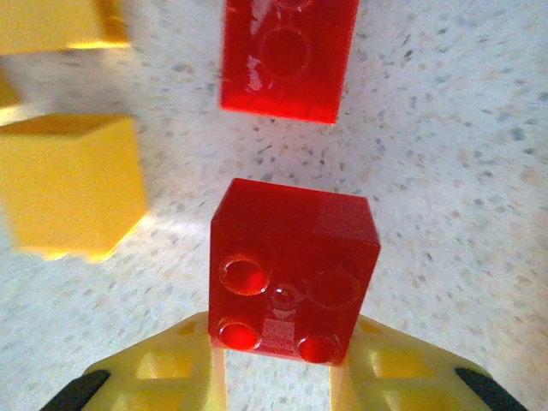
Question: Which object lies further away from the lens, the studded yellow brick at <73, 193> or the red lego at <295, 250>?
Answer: studded yellow brick

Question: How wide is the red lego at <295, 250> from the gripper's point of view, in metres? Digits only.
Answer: 0.032

